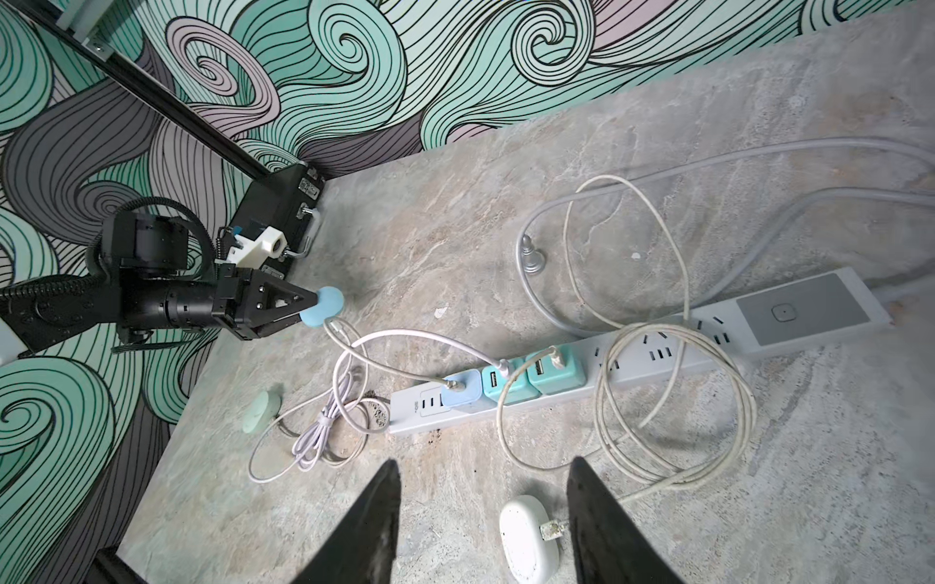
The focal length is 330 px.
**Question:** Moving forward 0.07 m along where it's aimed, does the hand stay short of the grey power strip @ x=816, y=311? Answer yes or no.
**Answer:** yes

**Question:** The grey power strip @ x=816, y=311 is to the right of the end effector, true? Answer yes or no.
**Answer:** yes

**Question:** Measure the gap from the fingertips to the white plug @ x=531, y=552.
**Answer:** 240 mm.

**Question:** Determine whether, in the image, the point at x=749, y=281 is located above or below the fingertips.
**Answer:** Above.

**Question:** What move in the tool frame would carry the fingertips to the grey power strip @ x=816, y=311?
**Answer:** Right by 256 mm; down by 37 mm; forward by 155 mm.

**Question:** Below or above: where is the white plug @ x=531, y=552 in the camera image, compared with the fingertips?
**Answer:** Below.

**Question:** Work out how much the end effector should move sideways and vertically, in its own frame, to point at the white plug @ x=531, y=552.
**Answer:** Right by 44 mm; down by 218 mm.

